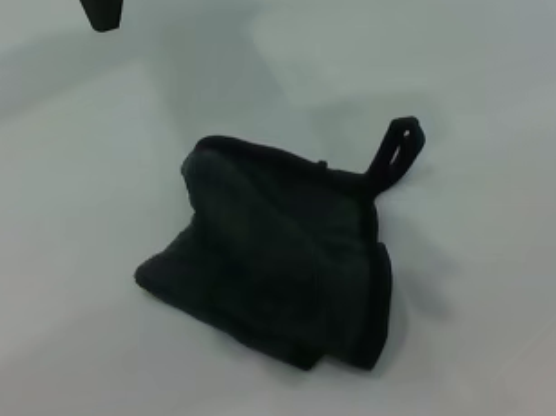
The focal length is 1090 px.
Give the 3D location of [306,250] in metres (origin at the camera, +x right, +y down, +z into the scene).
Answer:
(0.011, 0.017, 0.432)

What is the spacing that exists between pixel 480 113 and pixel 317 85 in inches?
3.49

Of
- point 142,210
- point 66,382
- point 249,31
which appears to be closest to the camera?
point 66,382

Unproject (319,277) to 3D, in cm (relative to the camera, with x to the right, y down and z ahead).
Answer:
(1.6, 2.7, 42.5)

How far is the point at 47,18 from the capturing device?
0.661 meters

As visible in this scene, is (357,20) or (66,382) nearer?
(66,382)

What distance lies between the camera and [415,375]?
0.429 meters

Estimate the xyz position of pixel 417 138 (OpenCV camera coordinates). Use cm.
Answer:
(6.4, -3.2, 50.1)

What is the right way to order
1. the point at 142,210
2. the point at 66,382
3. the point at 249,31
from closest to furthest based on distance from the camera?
the point at 66,382, the point at 142,210, the point at 249,31

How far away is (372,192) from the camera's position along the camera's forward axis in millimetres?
498

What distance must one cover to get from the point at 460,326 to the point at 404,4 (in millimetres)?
265

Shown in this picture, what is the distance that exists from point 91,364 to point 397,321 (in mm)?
124

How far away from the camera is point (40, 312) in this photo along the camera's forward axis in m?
0.464

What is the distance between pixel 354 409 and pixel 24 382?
12.8 cm

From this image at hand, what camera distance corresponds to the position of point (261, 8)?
2.165 ft

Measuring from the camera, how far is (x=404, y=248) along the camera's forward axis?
0.485 metres

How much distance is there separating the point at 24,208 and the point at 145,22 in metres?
0.181

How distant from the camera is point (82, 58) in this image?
623mm

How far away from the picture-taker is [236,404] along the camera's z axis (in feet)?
1.383

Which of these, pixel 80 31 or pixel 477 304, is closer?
pixel 477 304

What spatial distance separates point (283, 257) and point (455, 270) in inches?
3.28

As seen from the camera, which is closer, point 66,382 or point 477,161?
point 66,382

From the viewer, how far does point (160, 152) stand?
549 millimetres
